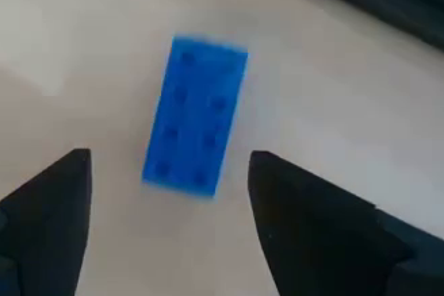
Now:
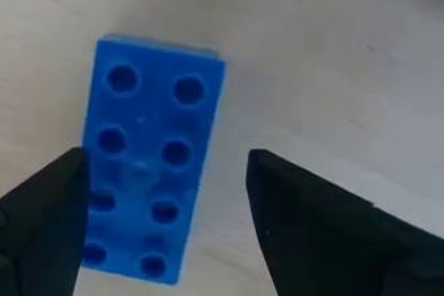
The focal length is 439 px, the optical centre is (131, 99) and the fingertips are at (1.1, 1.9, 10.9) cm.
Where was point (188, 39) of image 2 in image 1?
[227, 39]
